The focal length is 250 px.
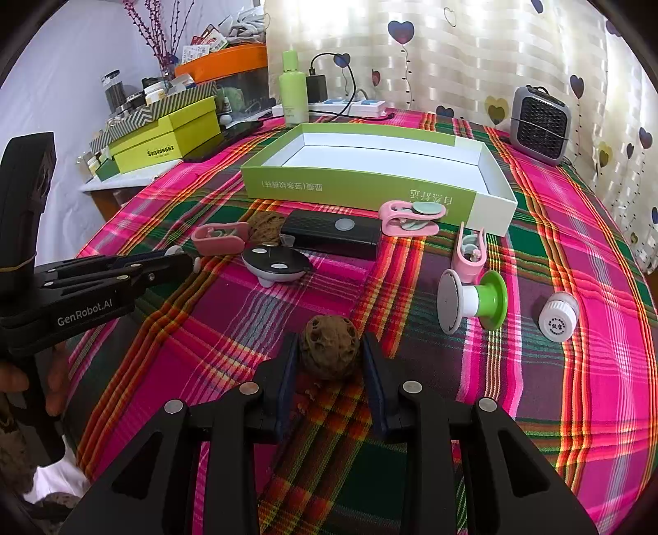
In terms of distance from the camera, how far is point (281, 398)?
0.07 metres

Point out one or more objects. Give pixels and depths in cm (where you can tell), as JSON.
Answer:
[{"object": "green-and-white spool", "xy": [473, 301], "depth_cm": 11.3}, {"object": "small grey heater", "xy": [539, 124]}, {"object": "black case", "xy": [333, 233], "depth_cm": 15.9}, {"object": "brown walnut", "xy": [329, 350], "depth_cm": 10.6}, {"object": "white cap", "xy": [557, 321]}]

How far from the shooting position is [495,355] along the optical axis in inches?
4.47

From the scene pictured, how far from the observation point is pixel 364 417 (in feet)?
0.34

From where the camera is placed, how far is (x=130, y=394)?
0.11 m

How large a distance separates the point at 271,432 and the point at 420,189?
180 mm

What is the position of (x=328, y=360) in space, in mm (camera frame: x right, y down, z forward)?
(1, 36, 105)

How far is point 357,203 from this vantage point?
20.4cm

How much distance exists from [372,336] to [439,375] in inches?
1.68

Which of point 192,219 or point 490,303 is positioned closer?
point 490,303

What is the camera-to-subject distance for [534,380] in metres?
0.10

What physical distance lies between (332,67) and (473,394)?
2.409ft

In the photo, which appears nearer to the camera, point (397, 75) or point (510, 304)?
point (510, 304)

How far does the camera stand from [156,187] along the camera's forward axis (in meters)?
0.32

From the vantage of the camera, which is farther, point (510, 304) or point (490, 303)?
point (510, 304)

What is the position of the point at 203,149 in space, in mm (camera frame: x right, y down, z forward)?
(-217, -223, 368)

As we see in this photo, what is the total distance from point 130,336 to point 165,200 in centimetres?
20.9

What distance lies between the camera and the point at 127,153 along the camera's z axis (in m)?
0.40
